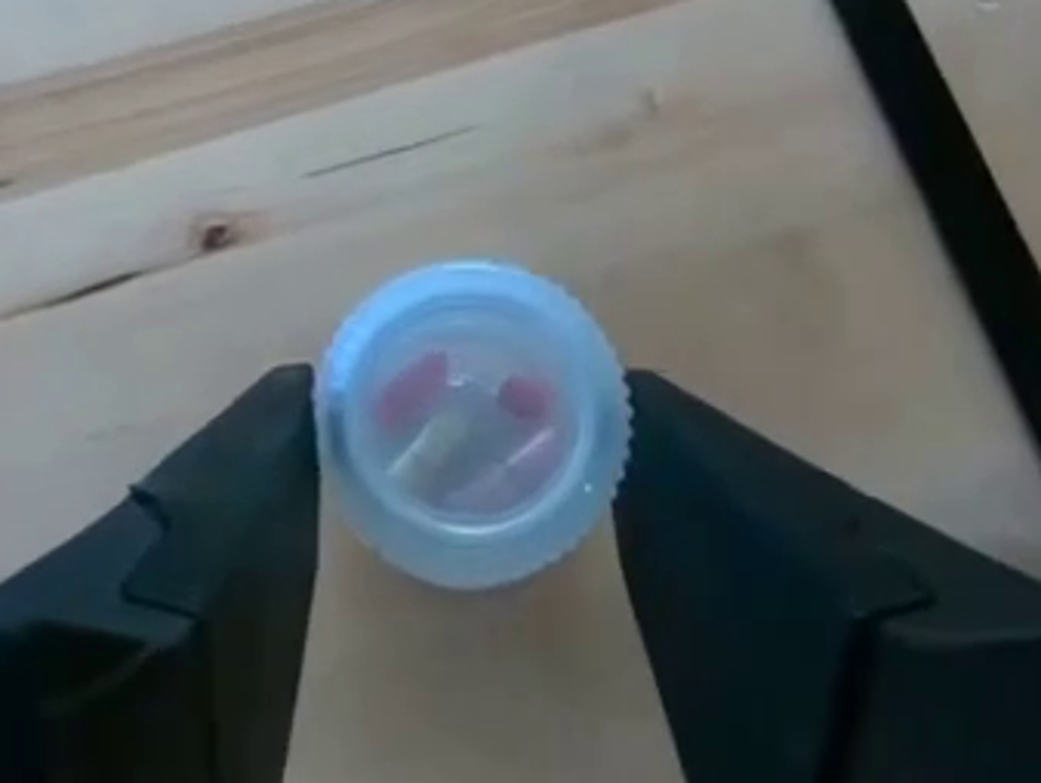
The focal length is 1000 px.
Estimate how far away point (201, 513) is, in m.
0.071
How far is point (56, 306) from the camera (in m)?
0.168
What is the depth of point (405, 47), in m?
0.174
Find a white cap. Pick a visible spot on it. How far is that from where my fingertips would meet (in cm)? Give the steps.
Where the fingertips would meet: at (482, 421), depth ≈ 11.0 cm
White cap: at (466, 386), depth ≈ 10.5 cm
Ahead = object depth - fingertip depth = 10.5 - 11.0 = -0.5 cm
Right of the fingertips ≈ -0.2 cm
Down from the fingertips ≈ -0.4 cm
Total distance = √(ahead² + right² + down²) = √((-0.5)² + (-0.2)² + (-0.4)²) = 0.7 cm
